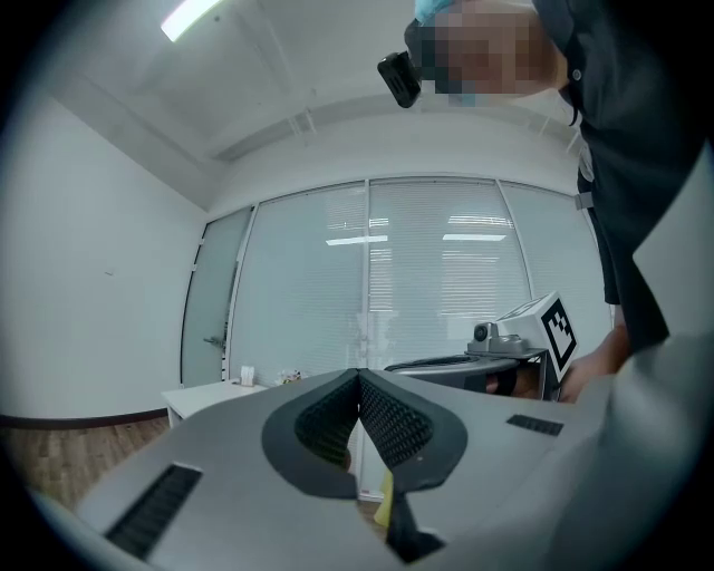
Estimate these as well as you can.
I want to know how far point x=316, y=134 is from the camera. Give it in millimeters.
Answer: In camera coordinates, point x=316, y=134 has a depth of 1582 mm.
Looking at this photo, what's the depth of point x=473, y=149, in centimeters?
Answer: The range from the camera to point x=473, y=149 is 108.7 cm.
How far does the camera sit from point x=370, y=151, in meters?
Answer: Point x=370, y=151 sits 1.310 m from the camera.
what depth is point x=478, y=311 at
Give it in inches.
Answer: Point x=478, y=311 has a depth from the camera of 32.9 in.
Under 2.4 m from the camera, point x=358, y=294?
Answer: yes
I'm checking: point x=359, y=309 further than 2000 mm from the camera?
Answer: no
